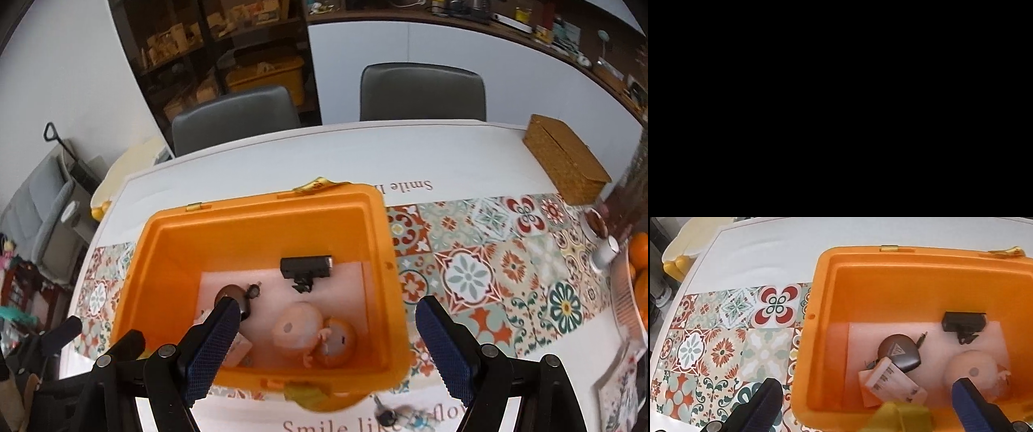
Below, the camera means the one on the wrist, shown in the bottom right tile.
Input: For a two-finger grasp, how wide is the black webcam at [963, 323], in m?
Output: about 0.049 metres
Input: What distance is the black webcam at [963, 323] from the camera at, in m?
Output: about 0.311 metres
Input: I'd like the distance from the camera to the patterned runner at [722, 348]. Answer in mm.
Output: about 351 millimetres
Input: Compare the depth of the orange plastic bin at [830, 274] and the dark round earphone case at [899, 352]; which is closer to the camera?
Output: the orange plastic bin
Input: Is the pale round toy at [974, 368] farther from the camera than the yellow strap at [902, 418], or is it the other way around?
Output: the pale round toy
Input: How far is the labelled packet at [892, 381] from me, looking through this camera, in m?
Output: about 0.271 metres
